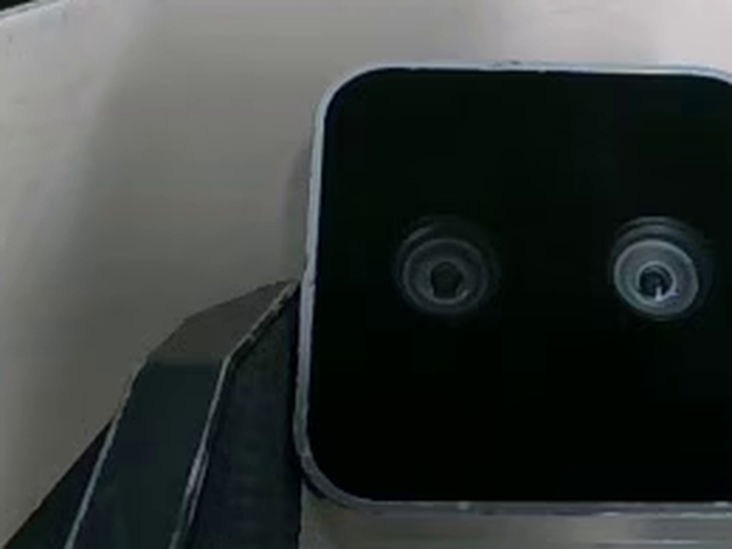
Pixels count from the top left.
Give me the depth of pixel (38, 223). approximately 125 mm
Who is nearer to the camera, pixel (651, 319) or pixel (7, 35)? pixel (651, 319)
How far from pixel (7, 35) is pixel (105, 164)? approximately 23 mm
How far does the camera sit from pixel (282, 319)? approximately 90 mm
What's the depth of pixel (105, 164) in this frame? approximately 129 mm
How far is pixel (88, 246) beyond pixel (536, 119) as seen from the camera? approximately 24 mm
